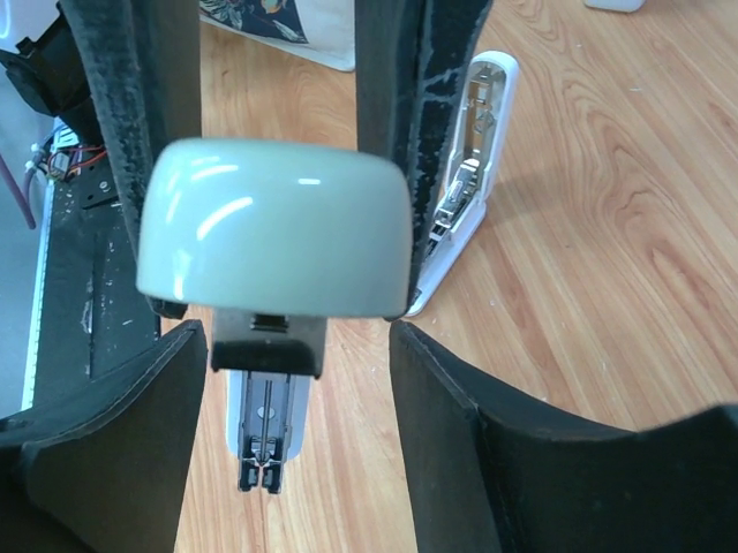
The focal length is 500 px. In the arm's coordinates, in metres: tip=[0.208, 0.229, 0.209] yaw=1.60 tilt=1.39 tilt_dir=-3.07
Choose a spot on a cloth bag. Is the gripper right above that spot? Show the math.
Cloth bag: pixel (300, 25)
Where the gripper would land: (372, 448)
Gap right in the image ≈ -0.035 m
Gap up in the image ≈ 0.385 m
Image right, in the arm's axes = (cos(yaw), sin(yaw)) = (cos(1.60), sin(1.60)) = (-0.029, 1.000)
Image up, in the arm's axes = (-sin(yaw), cos(yaw)) = (-1.000, -0.029)
Move = gap right × image right + gap up × image up = -0.035 × (-0.029, 1.000) + 0.385 × (-1.000, -0.029) = (-0.384, -0.046) m
Target = tip + move = (0.208, 0.229) + (-0.384, -0.046) = (-0.176, 0.183) m
Length of the move = √((-0.384)² + (-0.046)²) = 0.387 m
Lined up (within 0.02 m)? 0.387 ≥ 0.02, so no
